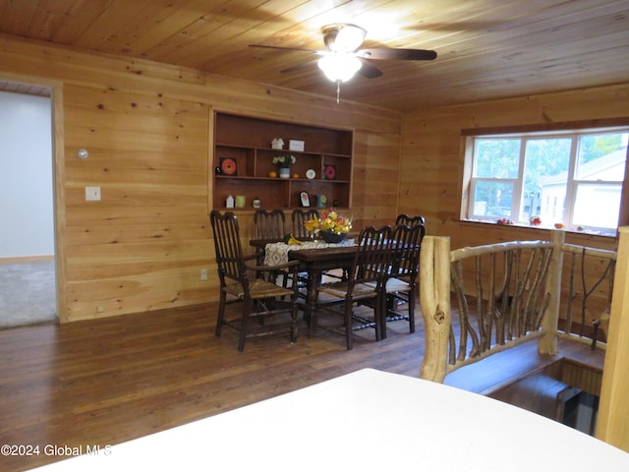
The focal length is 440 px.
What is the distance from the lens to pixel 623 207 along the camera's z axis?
4094 millimetres

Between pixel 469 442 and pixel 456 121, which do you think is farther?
pixel 456 121

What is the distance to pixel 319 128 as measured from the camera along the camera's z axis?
548cm

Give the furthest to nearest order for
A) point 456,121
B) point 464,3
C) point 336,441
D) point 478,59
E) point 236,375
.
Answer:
point 456,121, point 478,59, point 236,375, point 464,3, point 336,441

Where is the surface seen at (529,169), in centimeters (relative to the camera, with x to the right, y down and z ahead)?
(241, -74, 491)

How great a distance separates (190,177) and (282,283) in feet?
4.66

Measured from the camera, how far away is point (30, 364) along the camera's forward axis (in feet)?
9.77

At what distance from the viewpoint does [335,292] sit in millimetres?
3586

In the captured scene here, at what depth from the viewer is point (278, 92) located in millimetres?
4867

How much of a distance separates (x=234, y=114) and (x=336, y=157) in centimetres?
162

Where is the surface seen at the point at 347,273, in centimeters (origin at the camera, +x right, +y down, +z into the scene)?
(34, 40, 459)

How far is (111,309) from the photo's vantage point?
4082mm

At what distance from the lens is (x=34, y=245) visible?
6.51 metres

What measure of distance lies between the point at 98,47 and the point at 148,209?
145 centimetres

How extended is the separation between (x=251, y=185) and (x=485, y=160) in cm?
286

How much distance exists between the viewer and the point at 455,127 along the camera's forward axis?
5.46m

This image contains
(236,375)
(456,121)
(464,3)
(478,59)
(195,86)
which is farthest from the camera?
(456,121)

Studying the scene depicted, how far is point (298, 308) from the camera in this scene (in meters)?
3.79

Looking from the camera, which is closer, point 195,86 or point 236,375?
point 236,375

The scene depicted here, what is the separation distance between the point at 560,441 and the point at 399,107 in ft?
17.8

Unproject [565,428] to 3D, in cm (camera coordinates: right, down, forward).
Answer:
(47, 36, 82)

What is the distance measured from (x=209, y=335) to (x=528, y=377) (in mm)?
2452
